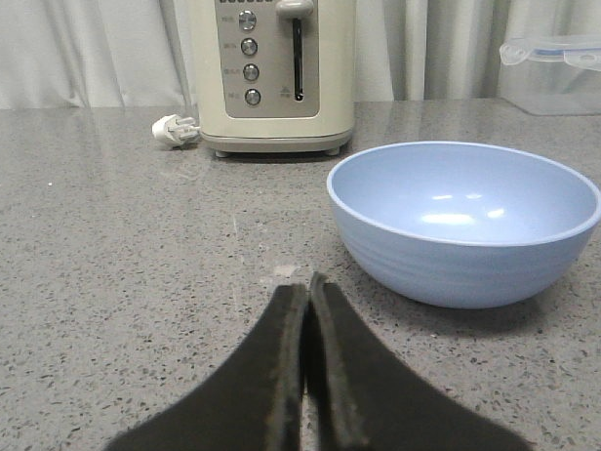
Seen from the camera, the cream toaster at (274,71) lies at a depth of 39.8 centimeters.
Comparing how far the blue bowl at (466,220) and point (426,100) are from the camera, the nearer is the blue bowl at (466,220).
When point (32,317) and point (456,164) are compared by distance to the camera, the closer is point (32,317).
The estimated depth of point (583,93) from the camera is 54.1 centimeters.
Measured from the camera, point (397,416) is 6.5 centimeters away.
